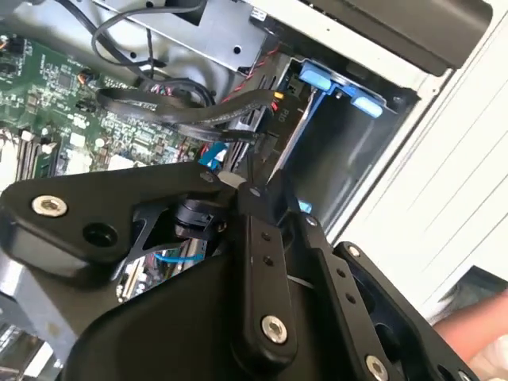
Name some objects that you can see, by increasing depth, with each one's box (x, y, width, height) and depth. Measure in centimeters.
- blue drive bracket: [299, 61, 85, 57]; 16.1 cm
- black flat cable: [91, 0, 115, 80]; 20.3 cm
- black flat cable: [139, 78, 77, 28]; 29.4 cm
- green circuit board: [0, 31, 202, 148]; 30.2 cm

